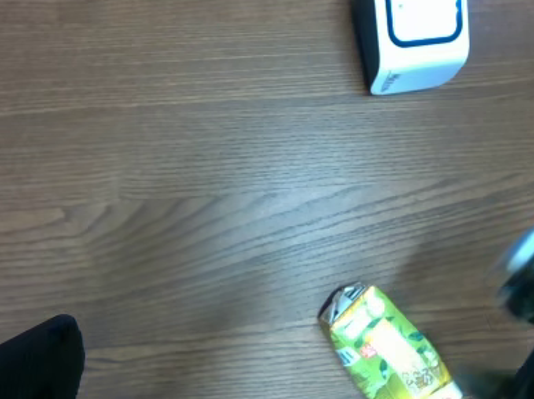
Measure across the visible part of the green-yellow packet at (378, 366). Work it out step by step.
Actual span ≈ 6.7 cm
Edges: (358, 386), (417, 331)
Span in pixels = √((417 - 358)² + (386 - 331)²) = 81 px
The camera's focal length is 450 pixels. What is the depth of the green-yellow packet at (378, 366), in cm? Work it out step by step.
Distance from the camera = focal length · actual span / span in pixels = 450 · 6.7 / 81 = 37.2 cm
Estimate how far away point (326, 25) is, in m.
0.454
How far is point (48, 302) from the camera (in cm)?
37.5
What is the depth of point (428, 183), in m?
0.449
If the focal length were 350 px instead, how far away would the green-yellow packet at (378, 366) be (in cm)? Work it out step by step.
Distance from the camera = focal length · actual span / span in pixels = 350 · 6.7 / 81 = 29.0 cm
